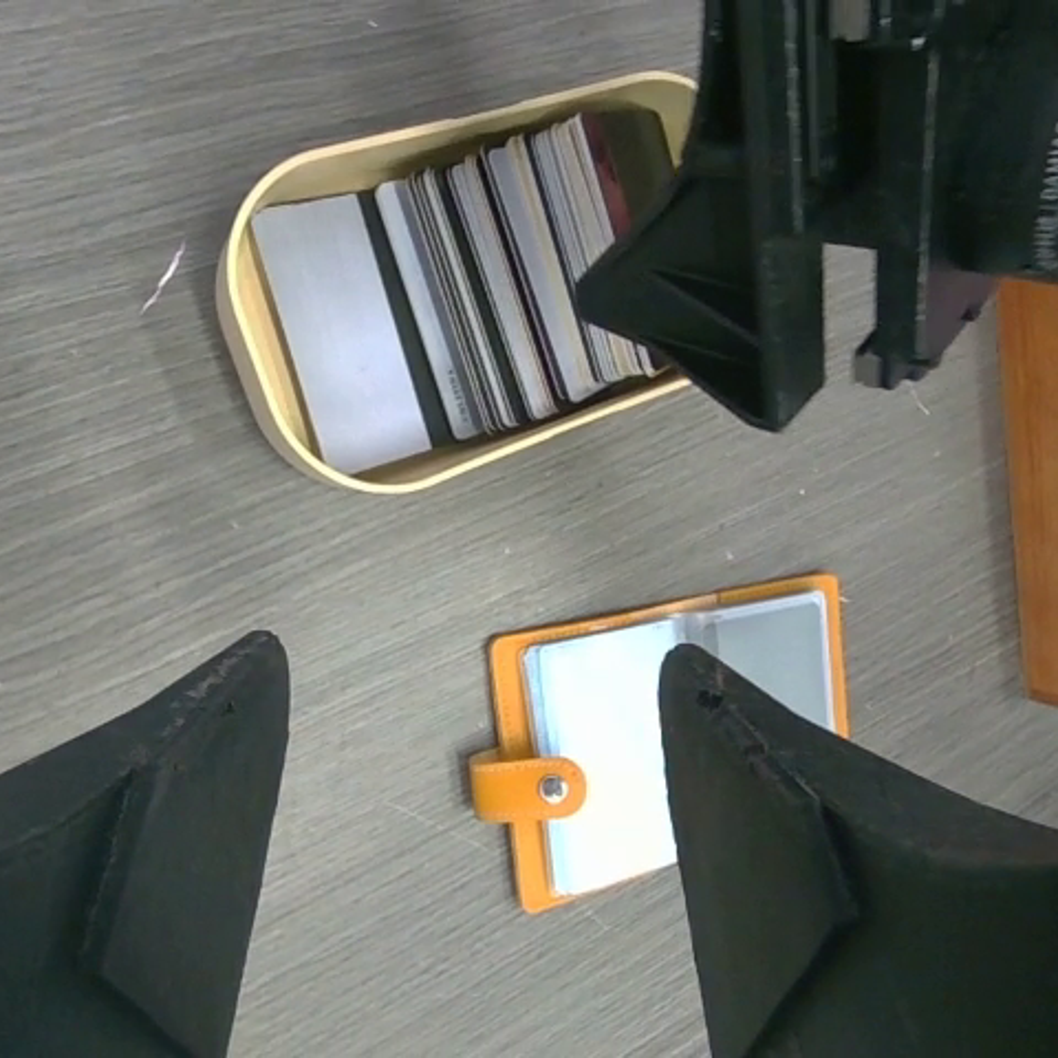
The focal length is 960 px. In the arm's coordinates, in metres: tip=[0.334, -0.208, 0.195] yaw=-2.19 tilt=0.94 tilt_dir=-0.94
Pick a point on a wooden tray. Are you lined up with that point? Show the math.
Wooden tray: pixel (351, 166)
Going straight down, the gripper lands at: (260, 589)
Error right in the image ≈ 0.020 m
Error up in the image ≈ 0.129 m
Image right, in the arm's axes = (cos(yaw), sin(yaw)) = (cos(-2.19), sin(-2.19)) = (-0.580, -0.814)
Image up, in the arm's axes = (-sin(yaw), cos(yaw)) = (0.814, -0.580)
Move = error right * image right + error up * image up = 0.020 * (-0.580, -0.814) + 0.129 * (0.814, -0.580) = (0.093, -0.091) m
New position = tip + move = (0.334, -0.208) + (0.093, -0.091) = (0.427, -0.299) m
Length of the move = sqrt(0.093^2 + (-0.091)^2) = 0.130 m
Lined up (within 0.02 m)? 0.130 >= 0.02, so no
